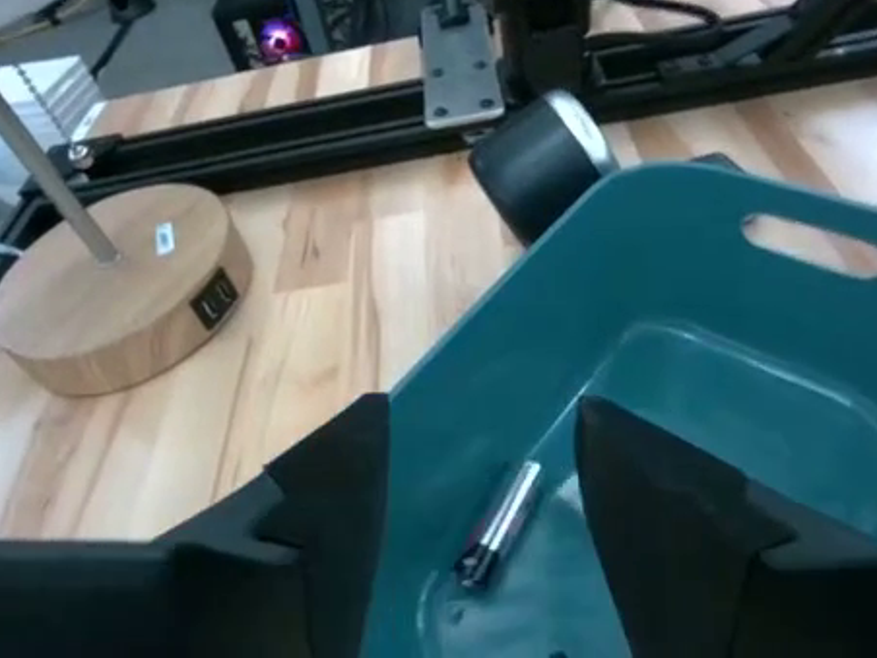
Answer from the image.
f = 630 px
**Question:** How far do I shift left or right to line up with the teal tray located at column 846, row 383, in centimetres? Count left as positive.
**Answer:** -14.7

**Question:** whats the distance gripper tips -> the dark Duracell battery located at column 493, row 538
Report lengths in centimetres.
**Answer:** 12.6

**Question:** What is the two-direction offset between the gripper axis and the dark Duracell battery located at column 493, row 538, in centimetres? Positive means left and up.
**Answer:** (-1.2, -9.3)

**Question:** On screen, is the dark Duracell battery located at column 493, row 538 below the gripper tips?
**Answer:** yes

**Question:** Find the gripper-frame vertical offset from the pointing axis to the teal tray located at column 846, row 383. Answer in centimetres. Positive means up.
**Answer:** -4.9

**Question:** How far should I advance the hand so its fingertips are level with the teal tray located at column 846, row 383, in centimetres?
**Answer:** 11.5

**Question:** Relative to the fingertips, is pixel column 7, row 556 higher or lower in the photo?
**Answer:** lower

